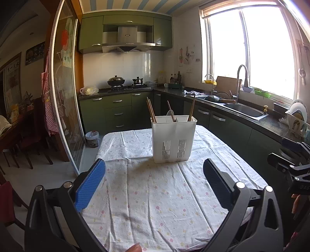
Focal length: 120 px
The z-distance from the camera to the steel extractor hood seen at <127, 42> is 6 feet.
Seen from the camera, the point at <235, 116> lies at a depth of 2 feet.
The distance between the lens and the point at <65, 105> is 4 feet.
From where the picture was taken, the point at <155, 60> is about 8 feet away.
distance from the point at <86, 74> to the steel extractor hood seen at <127, 42> is roughly 3 feet
The point at <141, 56> is at a depth of 7 feet.
